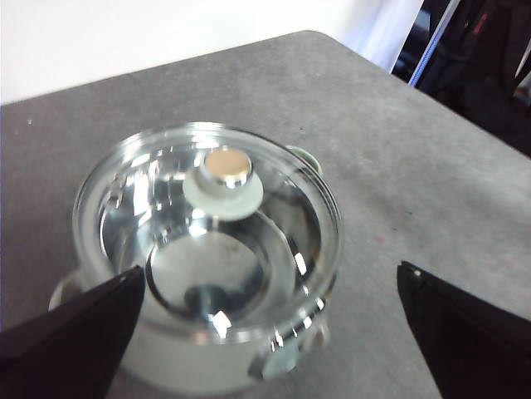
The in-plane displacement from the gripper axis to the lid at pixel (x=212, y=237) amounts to 2.8 inches to the left and 5.1 inches down.
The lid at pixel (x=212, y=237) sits 13.1 inches from the gripper's fingertips.
